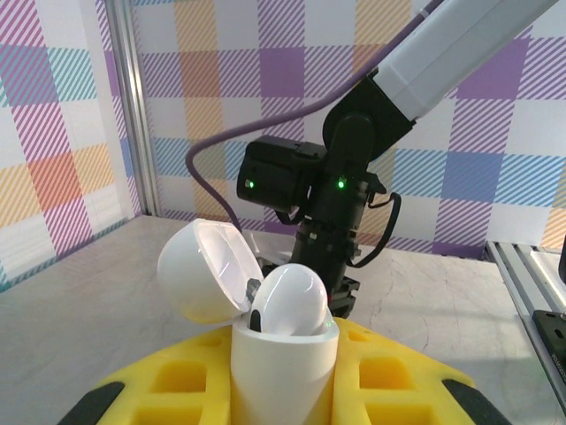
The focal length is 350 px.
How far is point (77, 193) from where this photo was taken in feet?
2.185

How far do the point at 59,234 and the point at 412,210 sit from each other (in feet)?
2.179

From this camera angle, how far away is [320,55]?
622mm

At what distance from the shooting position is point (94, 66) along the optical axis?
0.675 m

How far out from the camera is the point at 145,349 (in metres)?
0.400

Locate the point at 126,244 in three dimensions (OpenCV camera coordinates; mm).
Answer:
(-283, 58, 649)

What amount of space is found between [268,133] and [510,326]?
0.515m

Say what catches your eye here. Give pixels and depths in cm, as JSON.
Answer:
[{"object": "white pebble-shaped charging case", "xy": [283, 354], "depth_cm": 5.9}]

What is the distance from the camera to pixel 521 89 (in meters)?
0.545

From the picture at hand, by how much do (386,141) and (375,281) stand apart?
11.64 inches

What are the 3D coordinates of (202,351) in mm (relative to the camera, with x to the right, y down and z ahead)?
(-15, 28, 69)

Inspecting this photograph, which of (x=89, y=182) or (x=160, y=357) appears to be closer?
(x=160, y=357)

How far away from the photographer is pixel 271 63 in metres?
0.654

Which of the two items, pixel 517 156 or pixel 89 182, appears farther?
pixel 89 182

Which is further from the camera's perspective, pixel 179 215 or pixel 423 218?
pixel 179 215

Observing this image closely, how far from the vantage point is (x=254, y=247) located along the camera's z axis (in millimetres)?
631

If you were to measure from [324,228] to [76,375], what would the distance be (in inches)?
12.02

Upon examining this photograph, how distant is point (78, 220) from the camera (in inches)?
26.49
